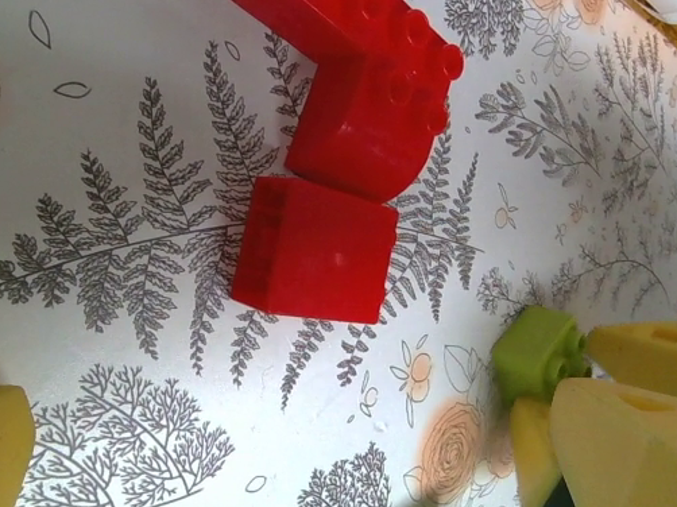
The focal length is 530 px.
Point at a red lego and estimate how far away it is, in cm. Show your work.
Location: (317, 246)
Edge pixels: (303, 315), (330, 190)
Span in the image = √((330 - 303)² + (315 - 190)²) = 128 px
Actual span ≈ 3.0 cm
Distance from the camera = focal length × actual span / span in the image = 530 × 3.0 / 128 = 12.4 cm
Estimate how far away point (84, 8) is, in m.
0.104
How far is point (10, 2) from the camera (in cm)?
9.6
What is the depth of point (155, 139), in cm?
11.5
